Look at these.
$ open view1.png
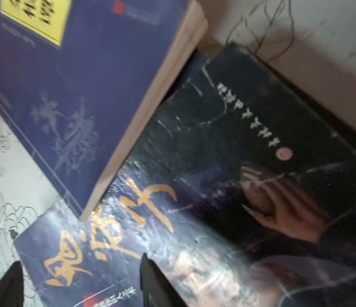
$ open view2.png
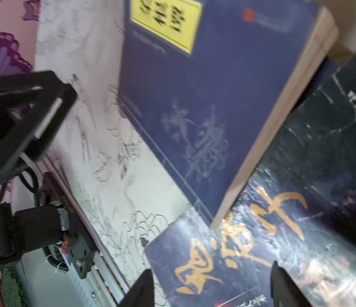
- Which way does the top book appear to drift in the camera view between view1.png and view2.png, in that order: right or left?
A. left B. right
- B.
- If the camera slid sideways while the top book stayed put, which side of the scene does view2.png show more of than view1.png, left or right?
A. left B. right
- A.
